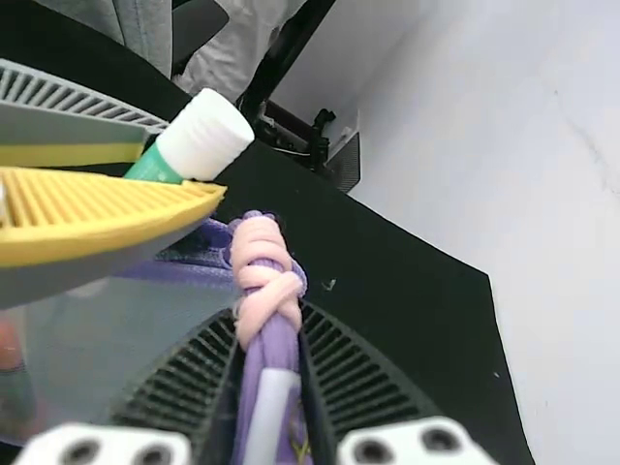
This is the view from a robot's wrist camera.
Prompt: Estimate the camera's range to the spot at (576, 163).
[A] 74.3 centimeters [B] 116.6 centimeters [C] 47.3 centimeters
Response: [A] 74.3 centimeters

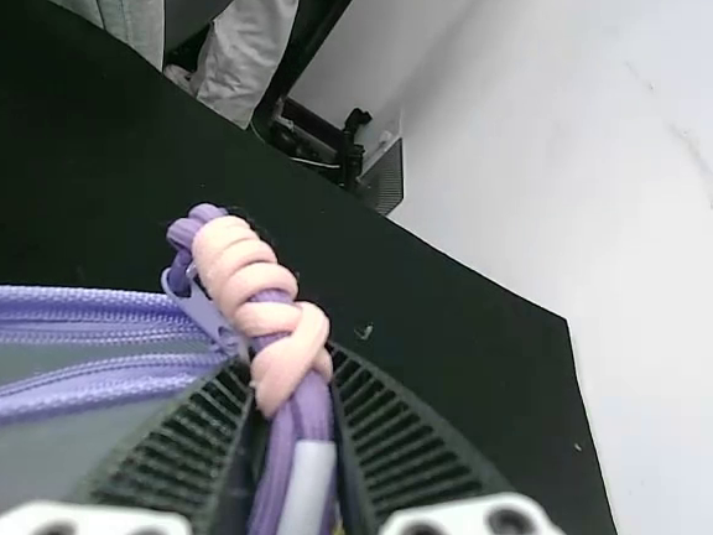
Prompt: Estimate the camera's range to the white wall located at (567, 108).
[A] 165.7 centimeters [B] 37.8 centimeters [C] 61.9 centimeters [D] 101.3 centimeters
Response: [D] 101.3 centimeters

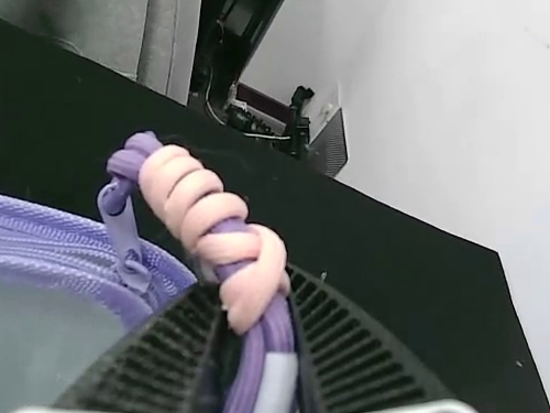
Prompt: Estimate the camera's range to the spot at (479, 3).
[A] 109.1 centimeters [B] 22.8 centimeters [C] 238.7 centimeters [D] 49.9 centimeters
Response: [A] 109.1 centimeters

